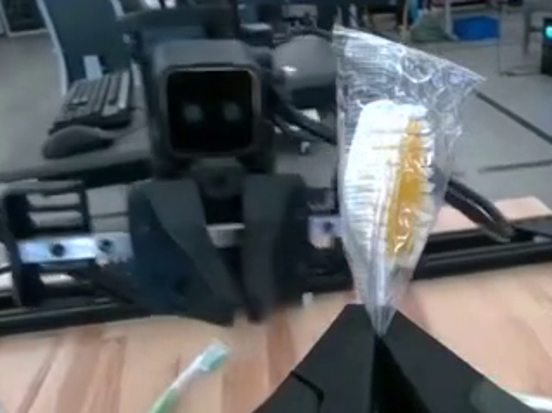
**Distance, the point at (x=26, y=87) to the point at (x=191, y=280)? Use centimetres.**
535.1 cm

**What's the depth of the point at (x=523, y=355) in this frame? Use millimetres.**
504 mm

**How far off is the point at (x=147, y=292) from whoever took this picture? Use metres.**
0.246 m

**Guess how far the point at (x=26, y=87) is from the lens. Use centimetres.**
503.0 cm

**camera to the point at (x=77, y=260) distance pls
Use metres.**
0.251 m

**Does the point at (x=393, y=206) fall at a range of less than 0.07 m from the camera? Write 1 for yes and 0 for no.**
0

